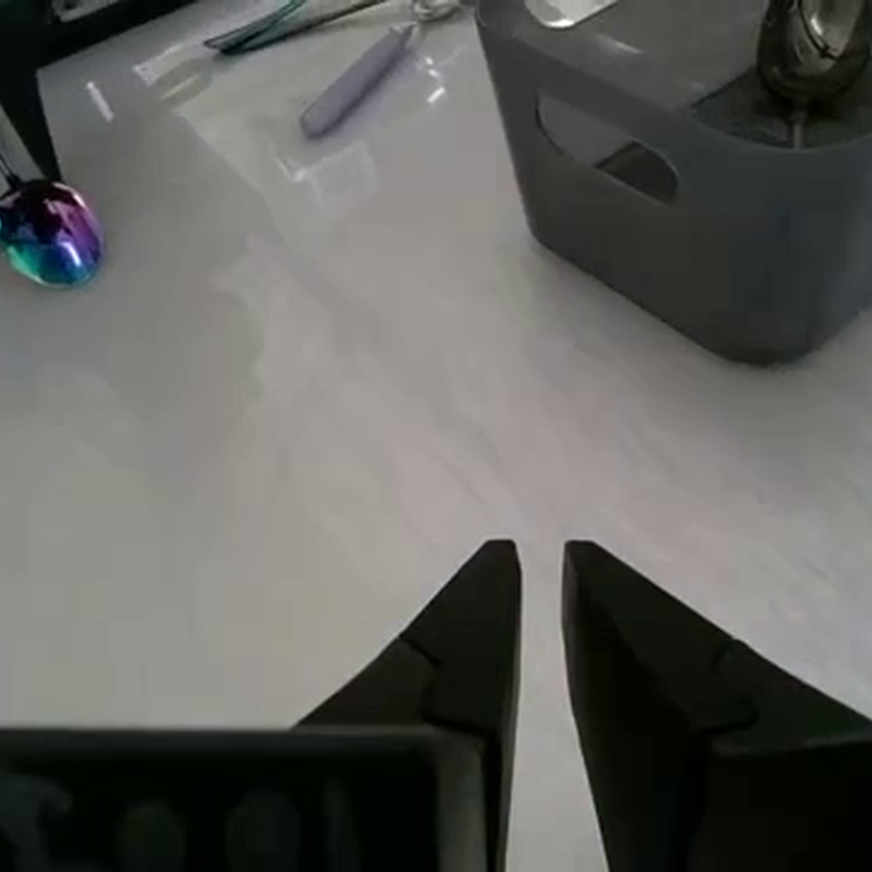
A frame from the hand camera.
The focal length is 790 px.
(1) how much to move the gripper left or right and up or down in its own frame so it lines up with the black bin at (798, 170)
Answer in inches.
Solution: Go 2.6 inches right and 2.0 inches up.
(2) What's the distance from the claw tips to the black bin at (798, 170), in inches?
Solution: About 5.0 inches from the black bin at (798, 170).
